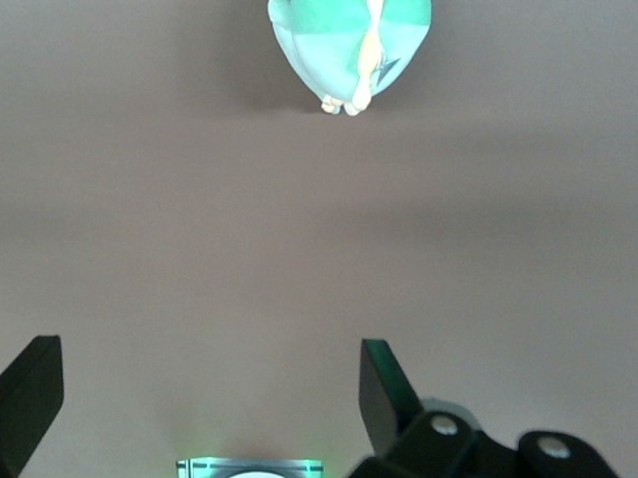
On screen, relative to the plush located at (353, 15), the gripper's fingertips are lower.
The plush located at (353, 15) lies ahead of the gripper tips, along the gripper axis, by 0.19 meters.
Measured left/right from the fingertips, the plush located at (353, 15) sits 0.08 meters to the right.
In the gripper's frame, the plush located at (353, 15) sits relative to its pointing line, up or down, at 0.14 meters up.
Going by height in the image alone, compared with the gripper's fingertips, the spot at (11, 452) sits lower.
